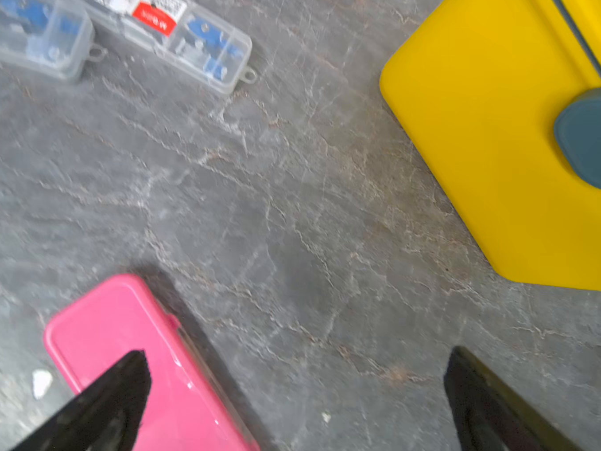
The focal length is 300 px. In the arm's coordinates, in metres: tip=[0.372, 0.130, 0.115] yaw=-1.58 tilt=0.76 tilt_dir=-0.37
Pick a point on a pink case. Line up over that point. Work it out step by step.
Pink case: at (195, 437)
Going straight down, the gripper lands at: (242, 324)
Error right in the image ≈ -0.025 m
Error up in the image ≈ -0.050 m
Image right, in the arm's axes = (cos(yaw), sin(yaw)) = (cos(-1.58), sin(-1.58)) = (-0.009, -1.000)
Image up, in the arm's axes = (-sin(yaw), cos(yaw)) = (1.000, -0.009)
Move = error right * image right + error up * image up = -0.025 * (-0.009, -1.000) + (-0.050) * (1.000, -0.009) = (-0.050, 0.025) m
Goal = tip + move = (0.372, 0.130) + (-0.050, 0.025) = (0.322, 0.155) m
Distance to move = sqrt((-0.050)^2 + 0.025^2) = 0.056 m
Lined up before the move (within 0.02 m)? 0.056 >= 0.02, so no
